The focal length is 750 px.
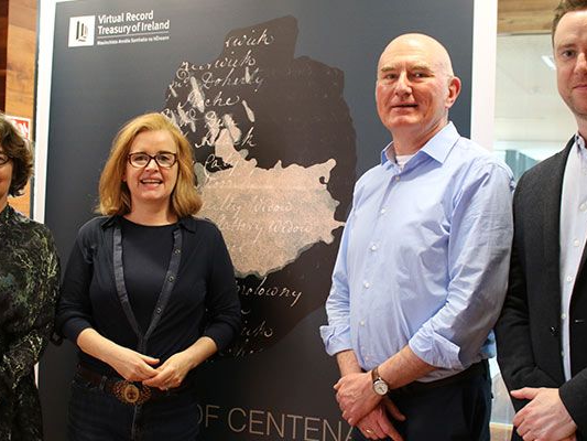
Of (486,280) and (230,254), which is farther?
(230,254)

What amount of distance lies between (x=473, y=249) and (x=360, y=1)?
4.16 ft

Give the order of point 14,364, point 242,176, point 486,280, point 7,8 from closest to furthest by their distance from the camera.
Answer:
1. point 486,280
2. point 14,364
3. point 242,176
4. point 7,8

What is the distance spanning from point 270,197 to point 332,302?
67cm

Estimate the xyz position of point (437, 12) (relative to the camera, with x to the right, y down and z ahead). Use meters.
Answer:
(0.53, -0.76, 2.74)

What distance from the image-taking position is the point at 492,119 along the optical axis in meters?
2.68

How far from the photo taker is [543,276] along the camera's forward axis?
6.15ft

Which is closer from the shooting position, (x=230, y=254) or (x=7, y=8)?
(x=230, y=254)

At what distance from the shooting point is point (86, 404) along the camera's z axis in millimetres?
2575

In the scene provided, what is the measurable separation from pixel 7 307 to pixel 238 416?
39.7 inches

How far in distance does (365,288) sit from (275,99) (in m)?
1.06

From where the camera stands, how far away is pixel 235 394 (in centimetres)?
302

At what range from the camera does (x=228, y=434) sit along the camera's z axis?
303 centimetres

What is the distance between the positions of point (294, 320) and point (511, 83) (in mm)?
1784

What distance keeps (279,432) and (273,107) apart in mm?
1278

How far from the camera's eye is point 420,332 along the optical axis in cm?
204

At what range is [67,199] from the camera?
11.0ft

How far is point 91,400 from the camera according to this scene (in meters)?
2.56

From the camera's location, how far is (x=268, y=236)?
298 centimetres

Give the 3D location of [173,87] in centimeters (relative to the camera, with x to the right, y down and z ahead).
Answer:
(-51, -56, 319)

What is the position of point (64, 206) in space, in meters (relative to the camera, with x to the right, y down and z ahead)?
(-1.02, -0.06, 3.35)

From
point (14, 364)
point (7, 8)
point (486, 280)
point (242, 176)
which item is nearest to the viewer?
point (486, 280)
